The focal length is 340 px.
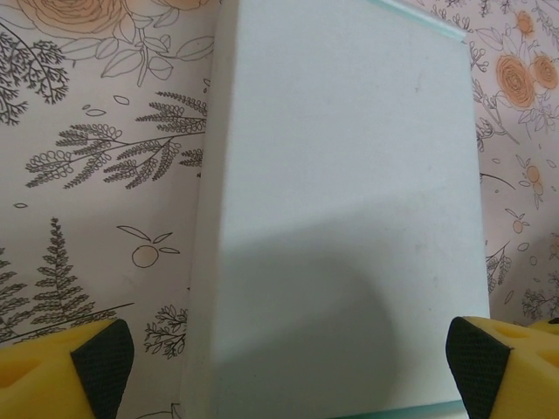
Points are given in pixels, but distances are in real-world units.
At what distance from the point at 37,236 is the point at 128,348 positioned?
4.8 cm

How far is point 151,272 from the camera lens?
11.9cm

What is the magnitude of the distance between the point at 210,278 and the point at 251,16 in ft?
0.262

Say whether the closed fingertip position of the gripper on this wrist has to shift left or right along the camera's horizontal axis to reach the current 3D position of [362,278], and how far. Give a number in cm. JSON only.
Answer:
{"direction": "right", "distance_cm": 2.3}

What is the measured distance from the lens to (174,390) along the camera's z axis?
115 mm

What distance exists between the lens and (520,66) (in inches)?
9.28

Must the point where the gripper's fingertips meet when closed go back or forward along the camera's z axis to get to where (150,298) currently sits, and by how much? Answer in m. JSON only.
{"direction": "forward", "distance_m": 0.023}

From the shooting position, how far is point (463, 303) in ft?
0.387

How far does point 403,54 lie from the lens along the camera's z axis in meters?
0.127

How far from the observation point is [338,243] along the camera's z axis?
3.99 inches

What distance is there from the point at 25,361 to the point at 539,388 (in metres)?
0.101

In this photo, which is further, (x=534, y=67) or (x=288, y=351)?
(x=534, y=67)

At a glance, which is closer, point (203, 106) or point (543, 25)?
point (203, 106)

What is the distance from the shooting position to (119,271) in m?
0.115

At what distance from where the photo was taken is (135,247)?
0.118 meters

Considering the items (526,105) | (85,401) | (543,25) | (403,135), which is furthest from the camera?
(543,25)

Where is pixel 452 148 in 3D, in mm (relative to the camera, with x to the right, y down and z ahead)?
(65, -24, 130)

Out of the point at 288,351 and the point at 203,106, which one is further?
the point at 203,106

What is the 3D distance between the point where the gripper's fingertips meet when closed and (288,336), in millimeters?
3

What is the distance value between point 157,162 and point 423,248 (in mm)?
99

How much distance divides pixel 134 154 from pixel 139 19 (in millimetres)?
56

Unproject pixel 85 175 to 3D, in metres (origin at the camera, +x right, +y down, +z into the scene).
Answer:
(-0.067, -0.012, 0.115)

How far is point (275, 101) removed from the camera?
4.01 inches

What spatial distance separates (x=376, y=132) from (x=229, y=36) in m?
0.057

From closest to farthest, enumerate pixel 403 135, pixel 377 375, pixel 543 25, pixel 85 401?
pixel 85 401
pixel 377 375
pixel 403 135
pixel 543 25

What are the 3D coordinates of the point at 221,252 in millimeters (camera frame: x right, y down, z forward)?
(-16, 11, 87)

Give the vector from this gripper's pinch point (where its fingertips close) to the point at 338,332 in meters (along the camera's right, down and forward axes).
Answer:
(0.014, 0.000, 0.003)
